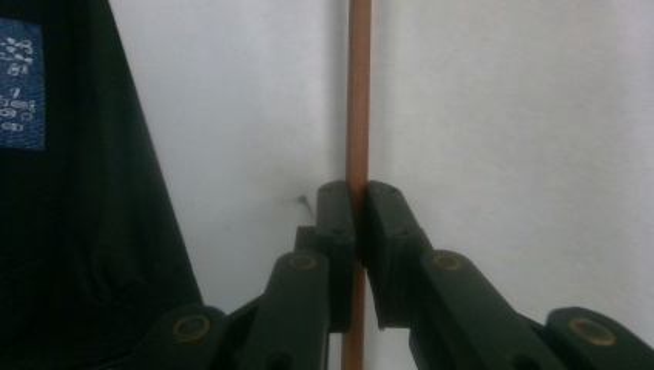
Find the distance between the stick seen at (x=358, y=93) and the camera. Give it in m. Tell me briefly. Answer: In this image, the depth of the stick seen at (x=358, y=93) is roughly 0.095 meters.
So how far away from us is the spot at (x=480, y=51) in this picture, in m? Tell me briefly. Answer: In camera coordinates, the spot at (x=480, y=51) has a depth of 0.115 meters.
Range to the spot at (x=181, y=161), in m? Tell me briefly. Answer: The distance between the lens and the spot at (x=181, y=161) is 0.117 meters.
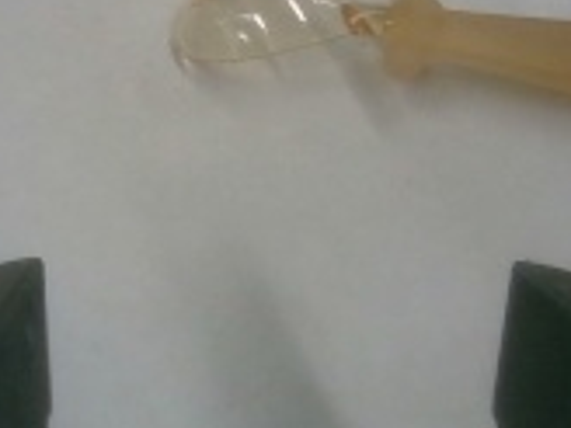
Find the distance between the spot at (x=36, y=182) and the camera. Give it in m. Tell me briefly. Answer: In this image, the depth of the spot at (x=36, y=182) is roughly 0.168 meters.
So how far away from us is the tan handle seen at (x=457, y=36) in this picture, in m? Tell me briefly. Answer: In camera coordinates, the tan handle seen at (x=457, y=36) has a depth of 0.174 meters.
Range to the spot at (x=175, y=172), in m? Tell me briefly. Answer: The distance between the lens and the spot at (x=175, y=172) is 0.172 meters.
